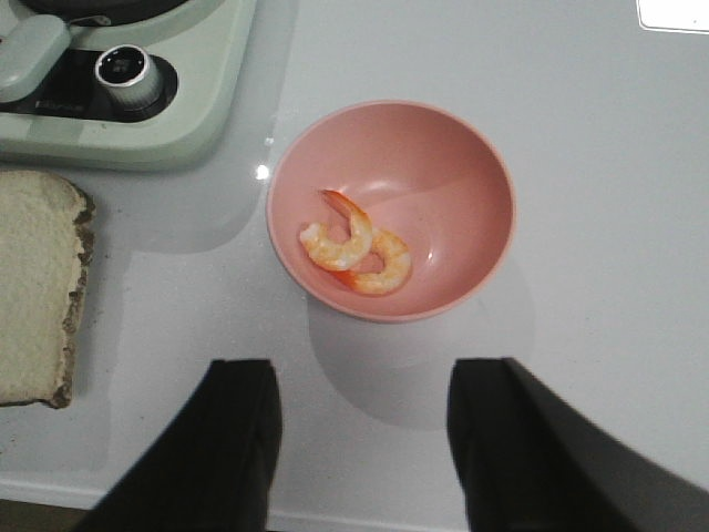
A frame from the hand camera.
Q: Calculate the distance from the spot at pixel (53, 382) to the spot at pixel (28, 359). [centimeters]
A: 2.0 cm
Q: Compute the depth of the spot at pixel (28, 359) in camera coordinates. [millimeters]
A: 293 mm
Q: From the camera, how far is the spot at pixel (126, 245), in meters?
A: 0.360 m
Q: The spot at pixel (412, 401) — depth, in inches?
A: 12.4 in
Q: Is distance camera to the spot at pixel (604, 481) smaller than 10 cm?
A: Yes
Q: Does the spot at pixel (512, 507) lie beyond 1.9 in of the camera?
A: Yes
